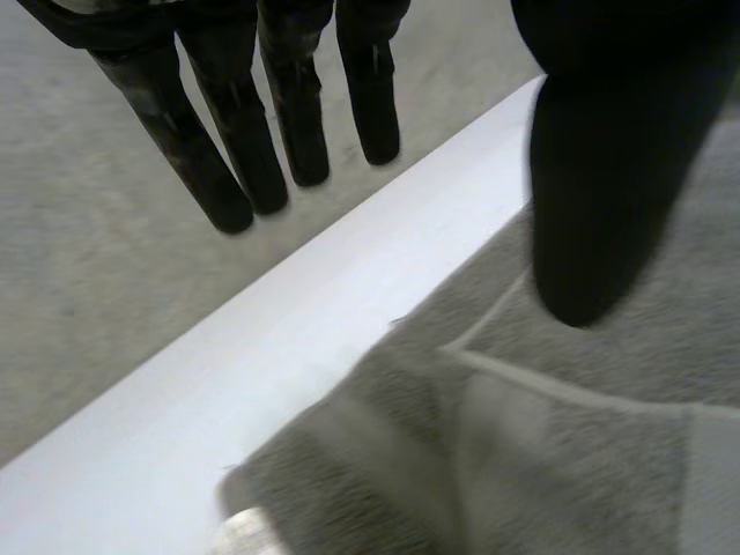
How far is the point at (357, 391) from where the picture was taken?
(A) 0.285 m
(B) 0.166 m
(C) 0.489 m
A
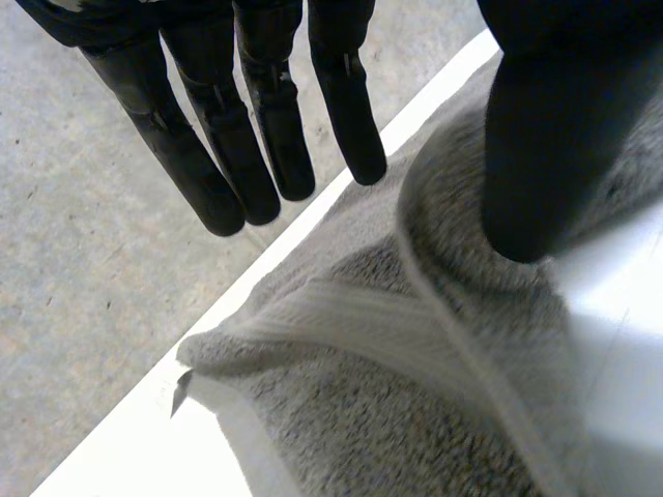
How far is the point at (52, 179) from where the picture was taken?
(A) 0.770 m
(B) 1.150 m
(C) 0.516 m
C
